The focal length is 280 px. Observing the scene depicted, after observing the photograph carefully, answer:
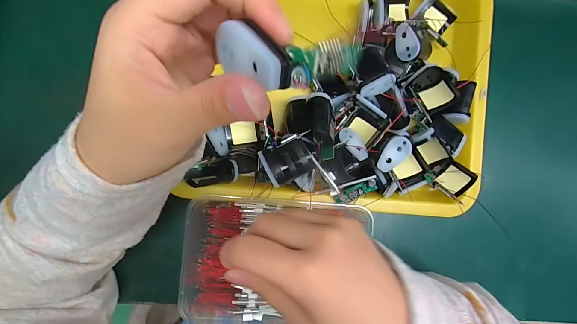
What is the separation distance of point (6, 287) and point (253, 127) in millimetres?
214

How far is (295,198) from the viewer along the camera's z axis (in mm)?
275

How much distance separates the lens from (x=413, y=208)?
0.956 ft

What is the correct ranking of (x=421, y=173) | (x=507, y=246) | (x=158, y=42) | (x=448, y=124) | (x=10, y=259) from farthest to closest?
(x=507, y=246) > (x=448, y=124) > (x=421, y=173) > (x=10, y=259) > (x=158, y=42)

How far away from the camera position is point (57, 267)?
17.7 centimetres

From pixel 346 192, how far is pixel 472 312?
5.13 inches

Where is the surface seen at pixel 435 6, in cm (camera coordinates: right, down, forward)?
(16.8, -17.8, 32.2)

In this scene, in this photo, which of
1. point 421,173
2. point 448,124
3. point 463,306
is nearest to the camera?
point 463,306

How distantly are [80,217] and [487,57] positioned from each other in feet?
1.254

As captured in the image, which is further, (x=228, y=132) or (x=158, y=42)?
(x=228, y=132)

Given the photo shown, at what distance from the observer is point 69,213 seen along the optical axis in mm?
144

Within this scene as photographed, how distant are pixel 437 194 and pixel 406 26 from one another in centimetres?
17.5

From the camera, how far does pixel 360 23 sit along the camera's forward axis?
0.984 ft

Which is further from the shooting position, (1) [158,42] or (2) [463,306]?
(2) [463,306]

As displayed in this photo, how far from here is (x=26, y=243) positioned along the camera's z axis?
16.5 centimetres

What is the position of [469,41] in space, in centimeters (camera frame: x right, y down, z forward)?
(19.9, -13.3, 30.9)

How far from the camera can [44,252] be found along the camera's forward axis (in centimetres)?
16.8

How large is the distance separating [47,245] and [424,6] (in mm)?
389

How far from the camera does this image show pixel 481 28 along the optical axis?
11.77 inches

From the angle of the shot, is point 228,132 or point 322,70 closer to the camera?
point 322,70

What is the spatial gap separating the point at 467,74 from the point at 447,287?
0.230m

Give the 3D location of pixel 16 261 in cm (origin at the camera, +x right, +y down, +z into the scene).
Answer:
(-16.3, 6.0, 16.8)

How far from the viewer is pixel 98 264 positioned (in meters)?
0.200
